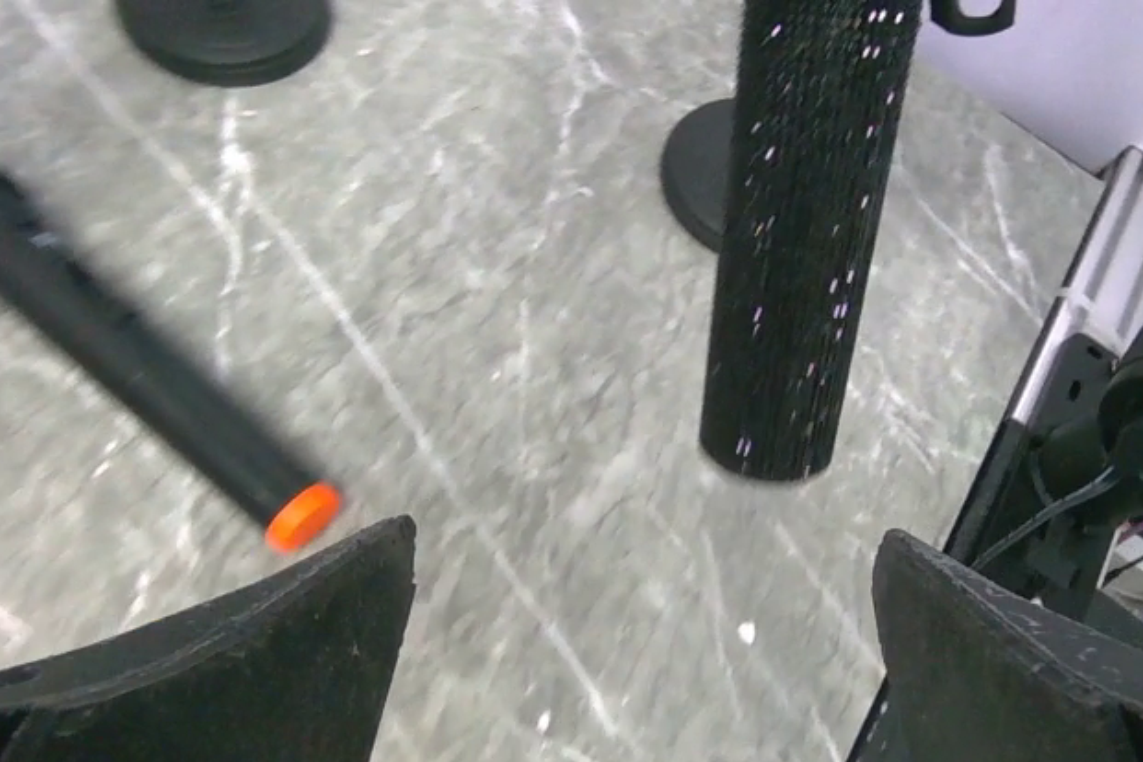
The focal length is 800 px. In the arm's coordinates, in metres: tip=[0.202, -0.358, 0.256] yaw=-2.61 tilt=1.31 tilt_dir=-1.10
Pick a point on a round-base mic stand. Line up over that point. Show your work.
Round-base mic stand: at (230, 45)
Going straight down, the gripper lands at: (538, 691)
Gap right in the picture ~ -0.194 m
Gap up in the picture ~ 0.323 m
Picture right, in the arm's axes = (cos(yaw), sin(yaw)) = (cos(-2.61), sin(-2.61)) = (-0.862, -0.507)
Picture up, in the arm's axes = (-sin(yaw), cos(yaw)) = (0.507, -0.862)
Move = gap right * picture right + gap up * picture up = -0.194 * (-0.862, -0.507) + 0.323 * (0.507, -0.862) = (0.331, -0.180) m
Goal = tip + move = (0.202, -0.358) + (0.331, -0.180) = (0.533, -0.538) m
Length of the move = sqrt(0.331**2 + (-0.180)**2) = 0.377 m
Lined up before the move (within 0.02 m)? 0.377 >= 0.02, so no
